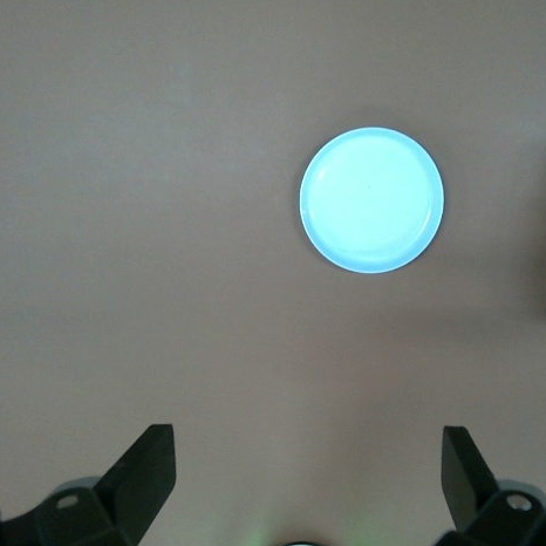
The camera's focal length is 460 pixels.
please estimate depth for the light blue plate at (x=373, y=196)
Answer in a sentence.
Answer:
The light blue plate at (x=373, y=196) appears at a camera distance of 599mm.
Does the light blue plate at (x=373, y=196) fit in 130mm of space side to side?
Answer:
no
